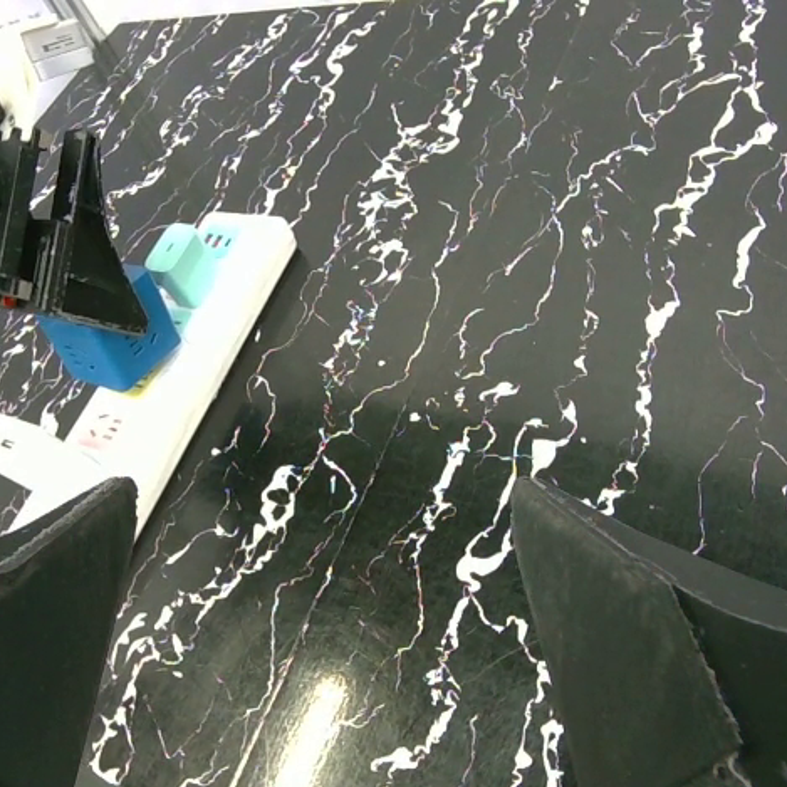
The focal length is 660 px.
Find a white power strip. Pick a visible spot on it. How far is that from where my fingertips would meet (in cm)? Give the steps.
Where the fingertips would meet: pixel (321, 495), depth ≈ 14.9 cm
White power strip: pixel (133, 435), depth ≈ 43.3 cm
Ahead = object depth - fingertip depth = 43.3 - 14.9 = 28.4 cm
Right of the fingertips ≈ -12.7 cm
Down from the fingertips ≈ -0.3 cm
Total distance = sqrt(ahead^2 + right^2 + down^2) = sqrt(28.4^2 + (-12.7)^2 + (-0.3)^2) = 31.1 cm
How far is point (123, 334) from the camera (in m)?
0.410
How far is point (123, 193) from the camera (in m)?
0.640
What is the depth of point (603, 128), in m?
0.477
